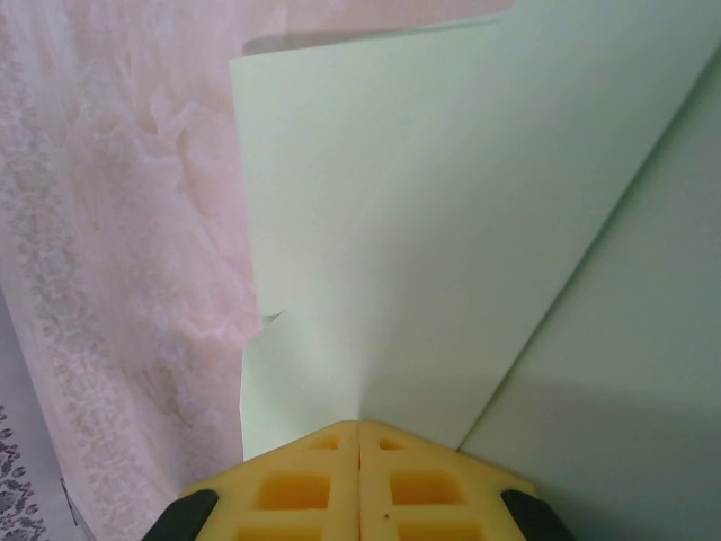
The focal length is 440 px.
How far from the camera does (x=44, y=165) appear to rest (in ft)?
0.732

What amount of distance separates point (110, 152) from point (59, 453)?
0.523 m

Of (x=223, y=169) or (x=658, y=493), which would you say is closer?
(x=658, y=493)

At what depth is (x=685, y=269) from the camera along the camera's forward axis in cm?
4.6

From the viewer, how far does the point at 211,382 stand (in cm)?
14.2

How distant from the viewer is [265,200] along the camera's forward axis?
95mm

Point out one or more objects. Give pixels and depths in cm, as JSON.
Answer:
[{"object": "paper", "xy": [452, 203], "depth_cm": 6.2}]

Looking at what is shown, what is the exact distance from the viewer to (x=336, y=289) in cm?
8.4

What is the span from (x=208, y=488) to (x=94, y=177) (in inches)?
6.02

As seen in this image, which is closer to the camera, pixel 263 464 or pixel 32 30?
pixel 263 464

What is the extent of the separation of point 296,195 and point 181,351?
93mm

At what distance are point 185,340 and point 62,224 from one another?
133 mm

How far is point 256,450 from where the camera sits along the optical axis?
12.8cm

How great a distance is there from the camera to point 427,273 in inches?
2.69

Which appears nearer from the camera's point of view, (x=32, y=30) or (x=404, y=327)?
(x=404, y=327)

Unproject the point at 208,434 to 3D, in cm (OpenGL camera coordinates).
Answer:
(-5.4, -5.6, -15.5)

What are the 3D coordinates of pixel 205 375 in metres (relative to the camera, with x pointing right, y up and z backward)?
(-0.050, -0.033, -0.143)

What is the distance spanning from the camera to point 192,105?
0.348ft
